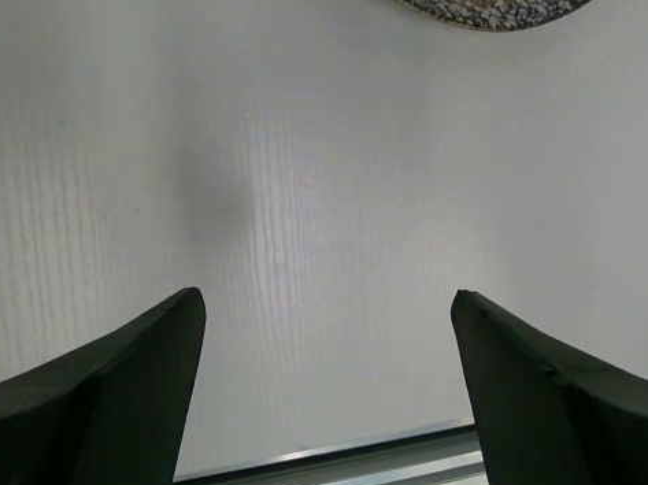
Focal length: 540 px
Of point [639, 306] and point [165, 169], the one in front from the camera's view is point [165, 169].
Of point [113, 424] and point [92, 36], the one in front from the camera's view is point [113, 424].
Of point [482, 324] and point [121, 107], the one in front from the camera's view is point [482, 324].
